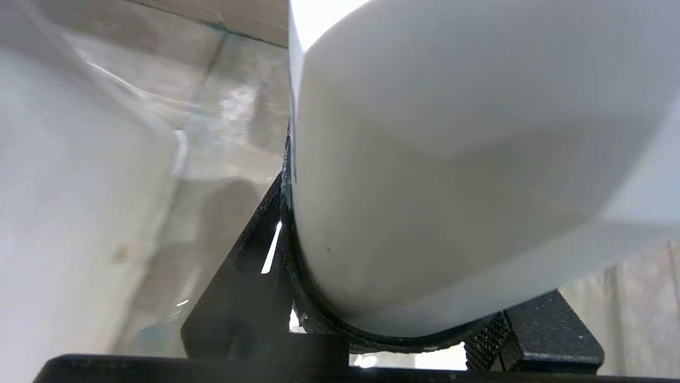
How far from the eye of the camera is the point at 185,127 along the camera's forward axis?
384mm

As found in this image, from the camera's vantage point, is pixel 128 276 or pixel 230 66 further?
pixel 230 66

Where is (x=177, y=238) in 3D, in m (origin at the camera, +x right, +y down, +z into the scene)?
(-0.159, 0.044, 0.330)

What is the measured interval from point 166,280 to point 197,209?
2.86 inches

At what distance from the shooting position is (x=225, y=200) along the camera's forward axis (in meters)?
0.35

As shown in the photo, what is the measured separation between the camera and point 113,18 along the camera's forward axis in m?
0.40

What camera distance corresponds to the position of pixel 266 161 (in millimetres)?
378

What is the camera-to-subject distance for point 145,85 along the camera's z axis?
0.39m

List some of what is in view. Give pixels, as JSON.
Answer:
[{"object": "rounded white container", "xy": [451, 160]}]

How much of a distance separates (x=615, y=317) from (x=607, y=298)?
0.060ft

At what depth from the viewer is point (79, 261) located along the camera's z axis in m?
0.26

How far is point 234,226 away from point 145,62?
0.23 metres

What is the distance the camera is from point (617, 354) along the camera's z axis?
0.32 meters

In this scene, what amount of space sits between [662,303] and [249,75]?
1.738 feet

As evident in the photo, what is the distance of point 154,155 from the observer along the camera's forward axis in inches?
12.94

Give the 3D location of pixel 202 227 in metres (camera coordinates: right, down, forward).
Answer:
(-0.138, 0.035, 0.338)

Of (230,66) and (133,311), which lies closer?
(133,311)
